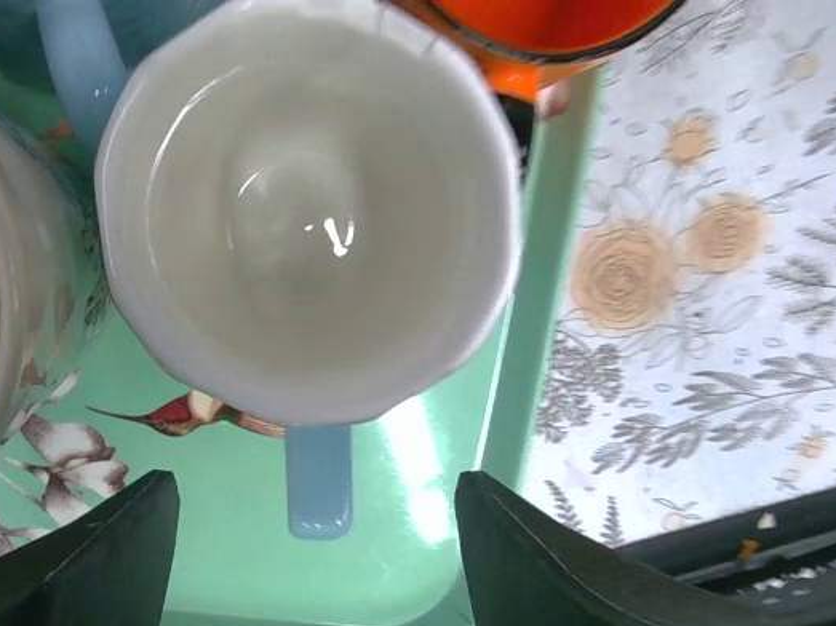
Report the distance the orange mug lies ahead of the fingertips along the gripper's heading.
7.8 cm
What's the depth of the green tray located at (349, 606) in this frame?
27.6 cm
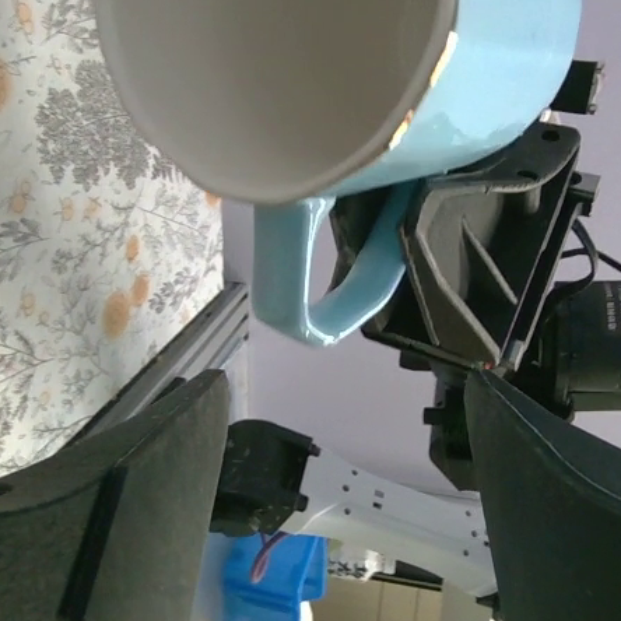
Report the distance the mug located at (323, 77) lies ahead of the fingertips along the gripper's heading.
2.9 cm
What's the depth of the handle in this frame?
13.9 cm
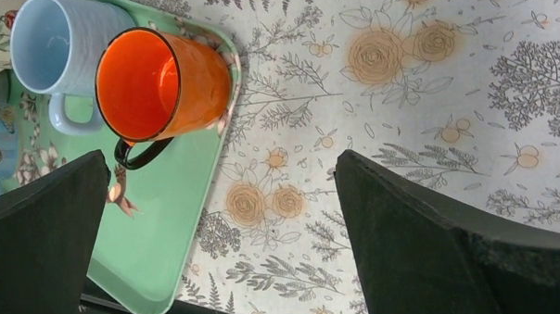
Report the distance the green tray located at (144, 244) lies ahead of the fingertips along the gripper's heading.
8.2 cm
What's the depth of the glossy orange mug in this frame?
38.8 cm
